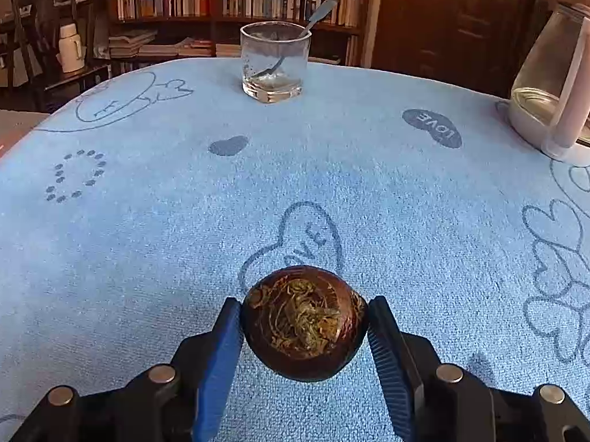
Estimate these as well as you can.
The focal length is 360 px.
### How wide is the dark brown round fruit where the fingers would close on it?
About 41 millimetres.

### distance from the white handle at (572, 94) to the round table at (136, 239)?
About 397 millimetres.

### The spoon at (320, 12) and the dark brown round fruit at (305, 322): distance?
About 297 millimetres.

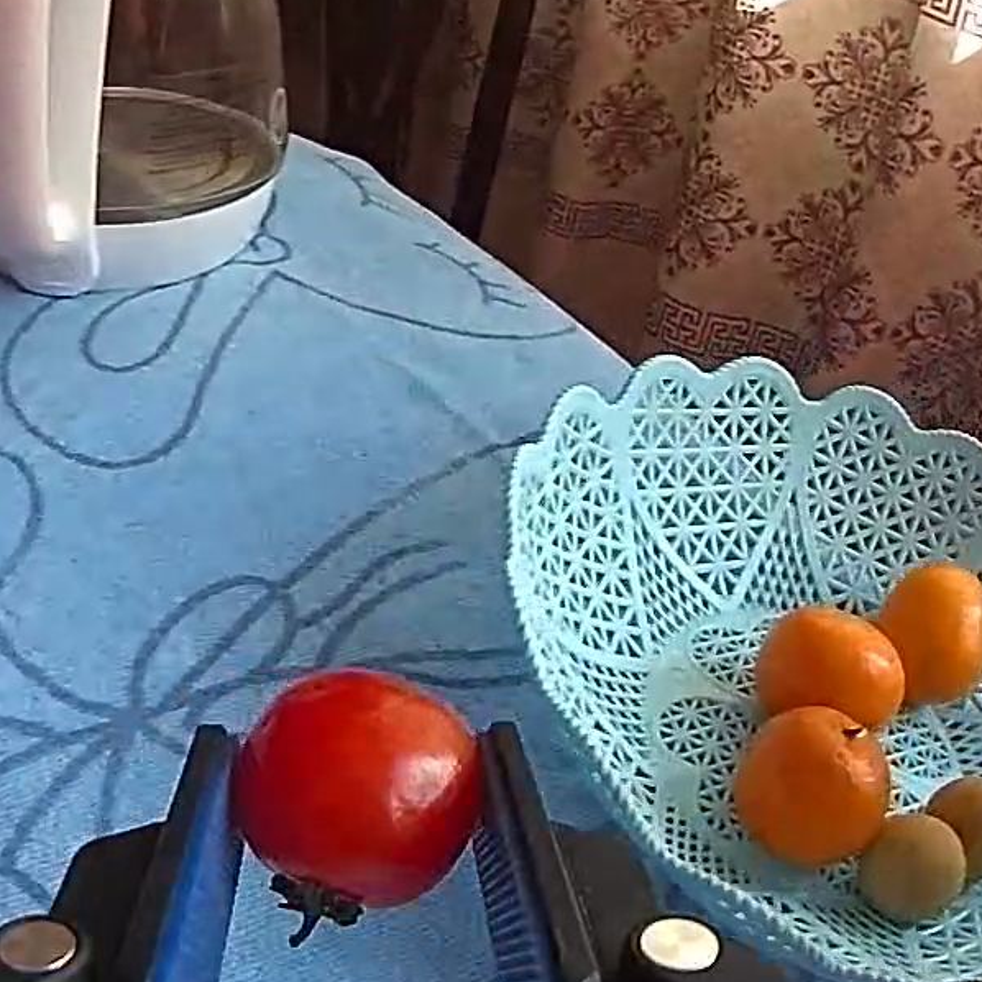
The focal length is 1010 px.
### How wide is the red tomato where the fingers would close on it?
About 28 millimetres.

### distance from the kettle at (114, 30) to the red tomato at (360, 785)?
About 324 millimetres.

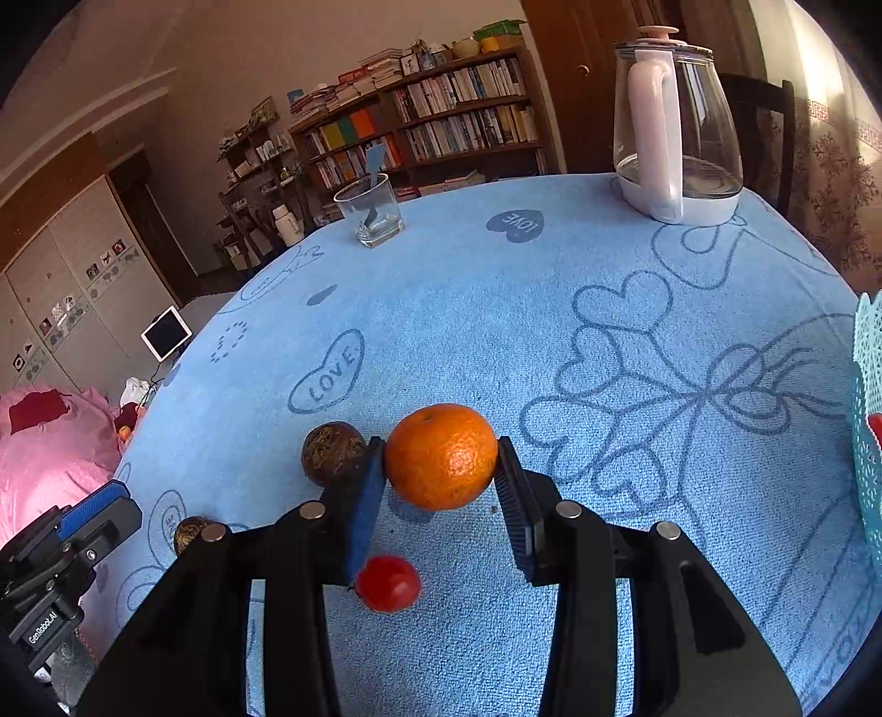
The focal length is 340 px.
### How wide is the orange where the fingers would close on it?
About 37 millimetres.

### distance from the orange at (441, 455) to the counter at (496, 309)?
About 159 millimetres.

